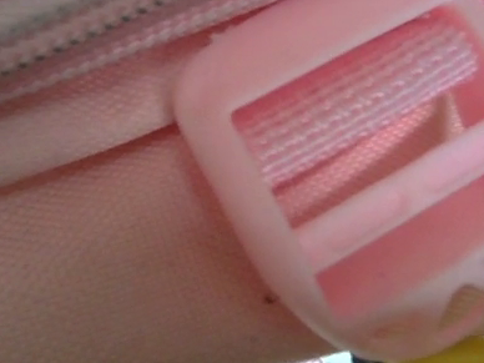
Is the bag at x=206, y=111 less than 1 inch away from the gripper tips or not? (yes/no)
No.
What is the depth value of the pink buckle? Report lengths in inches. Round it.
~3 inches.
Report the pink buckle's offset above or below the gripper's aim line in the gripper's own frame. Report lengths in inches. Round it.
Up: 1 inch.
